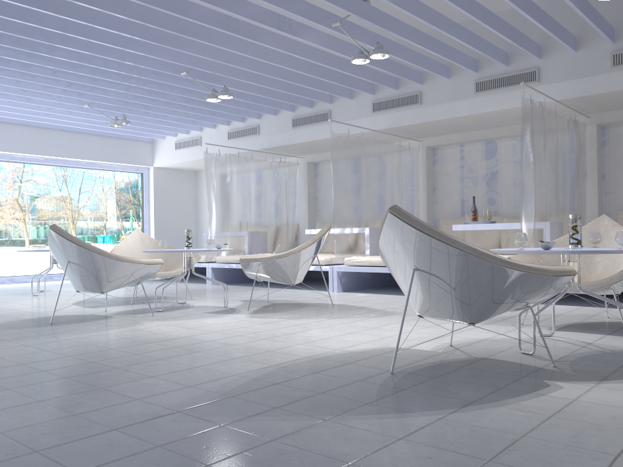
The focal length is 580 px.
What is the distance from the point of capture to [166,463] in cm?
157

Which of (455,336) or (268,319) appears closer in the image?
(455,336)

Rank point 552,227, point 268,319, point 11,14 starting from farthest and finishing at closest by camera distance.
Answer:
point 552,227 > point 11,14 > point 268,319

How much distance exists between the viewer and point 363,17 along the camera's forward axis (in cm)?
488

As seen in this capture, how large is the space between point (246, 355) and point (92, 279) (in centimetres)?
201

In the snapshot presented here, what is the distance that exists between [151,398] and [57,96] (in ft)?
21.0

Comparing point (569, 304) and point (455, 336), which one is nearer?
point (455, 336)

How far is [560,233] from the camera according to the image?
19.6 feet

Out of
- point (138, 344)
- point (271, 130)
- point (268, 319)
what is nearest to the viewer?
point (138, 344)

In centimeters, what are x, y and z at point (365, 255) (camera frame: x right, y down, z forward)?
(66, 27, 709)

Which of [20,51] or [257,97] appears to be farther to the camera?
[257,97]

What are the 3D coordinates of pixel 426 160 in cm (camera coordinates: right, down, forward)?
(161, -103, 811)

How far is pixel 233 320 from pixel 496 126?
4.63m

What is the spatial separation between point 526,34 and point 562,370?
15.3 feet

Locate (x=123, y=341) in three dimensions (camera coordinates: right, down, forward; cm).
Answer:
(-115, 66, 353)

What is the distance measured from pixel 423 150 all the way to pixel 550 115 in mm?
2559

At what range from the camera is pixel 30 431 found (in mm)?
1855

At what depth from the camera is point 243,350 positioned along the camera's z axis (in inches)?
125

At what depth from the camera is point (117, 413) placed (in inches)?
80.1

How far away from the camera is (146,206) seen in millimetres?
10693

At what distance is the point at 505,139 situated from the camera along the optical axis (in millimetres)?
7566

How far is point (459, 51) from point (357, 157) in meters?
1.66

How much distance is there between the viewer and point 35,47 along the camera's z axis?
5568 mm
